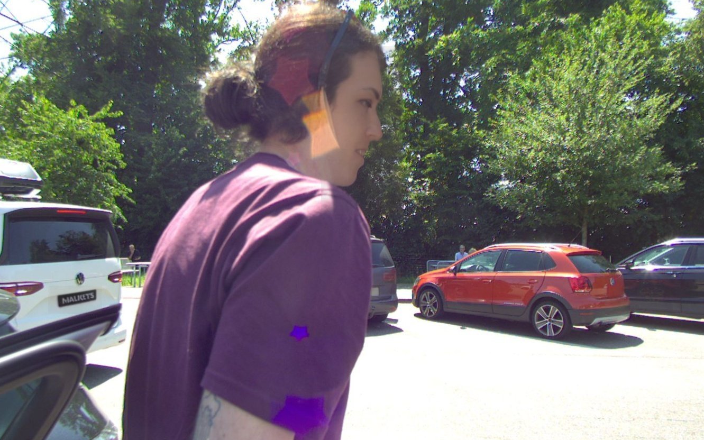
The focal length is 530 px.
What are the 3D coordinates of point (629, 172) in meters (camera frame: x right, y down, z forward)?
(8.68, -1.35, 16.59)

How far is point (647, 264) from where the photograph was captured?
10198mm

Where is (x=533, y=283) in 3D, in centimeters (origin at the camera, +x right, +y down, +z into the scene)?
(317, 101, 884)

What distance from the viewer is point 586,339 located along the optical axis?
27.5 feet

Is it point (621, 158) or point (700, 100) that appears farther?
point (700, 100)

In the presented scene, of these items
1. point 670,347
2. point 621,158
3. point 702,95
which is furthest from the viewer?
point 702,95

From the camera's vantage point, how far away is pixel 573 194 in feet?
59.2

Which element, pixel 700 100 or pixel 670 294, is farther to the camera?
pixel 700 100

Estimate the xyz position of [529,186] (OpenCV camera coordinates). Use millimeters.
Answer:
(6448, -1065, 18507)

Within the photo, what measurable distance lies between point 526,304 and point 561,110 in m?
12.3

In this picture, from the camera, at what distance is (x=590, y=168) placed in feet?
56.5

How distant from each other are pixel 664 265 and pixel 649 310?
899 mm

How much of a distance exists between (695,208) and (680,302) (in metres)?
17.3

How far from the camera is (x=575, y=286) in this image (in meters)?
8.39

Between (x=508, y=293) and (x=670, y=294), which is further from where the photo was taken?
(x=670, y=294)

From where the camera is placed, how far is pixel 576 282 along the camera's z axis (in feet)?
27.4

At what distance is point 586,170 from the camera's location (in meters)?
16.8

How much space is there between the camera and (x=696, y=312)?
9.63 meters

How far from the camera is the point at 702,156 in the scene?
21.1 metres

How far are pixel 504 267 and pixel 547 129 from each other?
37.5 feet

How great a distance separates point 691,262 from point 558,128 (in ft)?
28.4

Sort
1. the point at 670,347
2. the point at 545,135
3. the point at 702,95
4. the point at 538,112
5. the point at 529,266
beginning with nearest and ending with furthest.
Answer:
the point at 670,347
the point at 529,266
the point at 545,135
the point at 538,112
the point at 702,95

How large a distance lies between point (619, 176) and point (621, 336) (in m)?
9.62
